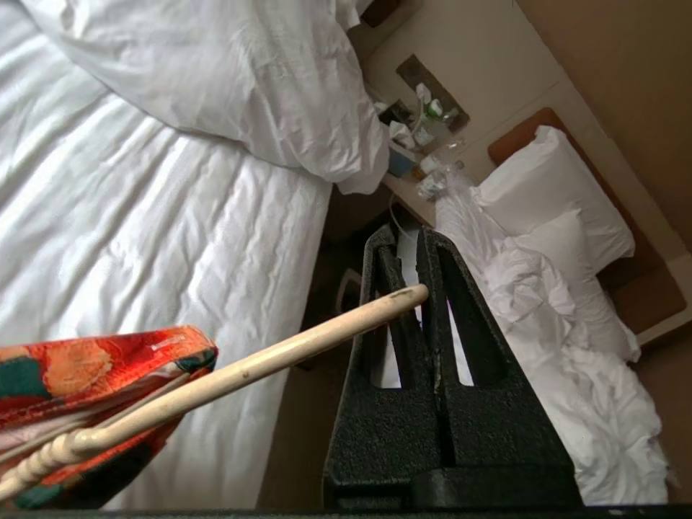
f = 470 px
### Report the depth value at point x=600, y=237. (Unit: cm) Roughly is fine. Number only.
193

### 400 centimetres: is point x=520, y=186 farther than that from the camera? Write 1 for yes and 0 for no.
0

### how about point x=11, y=114, is it farther than 30 centimetres from the camera
Write 1 for yes and 0 for no.
1

### Measure point x=568, y=138 to point x=11, y=114, straight line. (Unit: cm) Roughly is fine. Number only.
177

### Tell me the distance between the camera and point x=621, y=45. (Unit: cm) Roughly is fine. Number only.
156

### Q: distance between point x=261, y=436 and point x=520, y=186, in cm? Roughly is fine. Number only.
146

### Range to point x=111, y=78, in cm? Roughly is fine. Number only.
79

